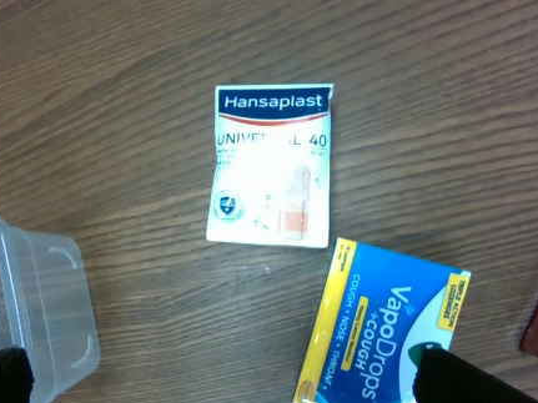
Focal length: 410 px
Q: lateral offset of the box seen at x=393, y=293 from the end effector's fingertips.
Something like 4.2 in to the right.
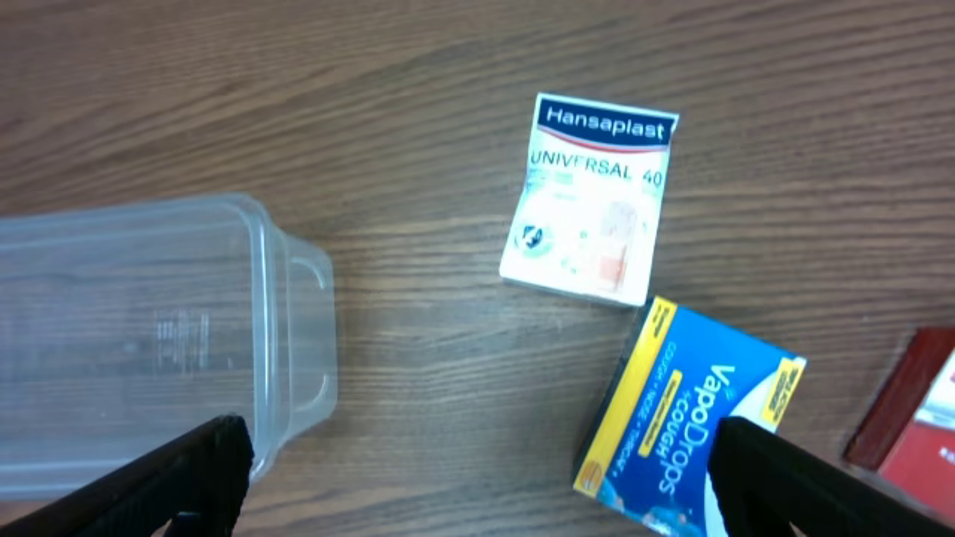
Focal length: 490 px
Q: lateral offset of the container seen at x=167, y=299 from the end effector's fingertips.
Something like 8.3 in to the left.
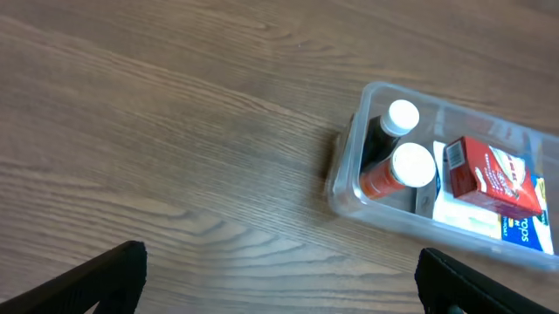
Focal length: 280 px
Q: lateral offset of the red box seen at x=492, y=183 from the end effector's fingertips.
Something like 8.8 in to the right.
